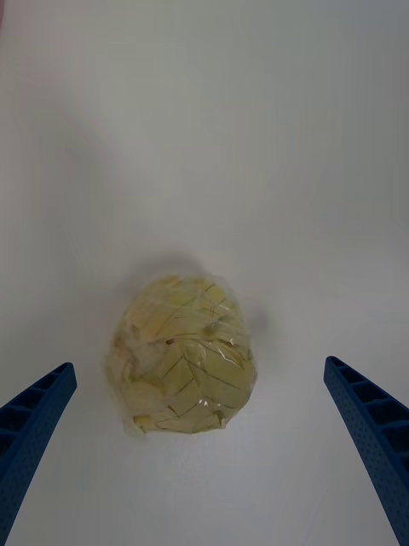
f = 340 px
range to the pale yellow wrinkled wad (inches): 4.6
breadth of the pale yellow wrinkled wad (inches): 2.4
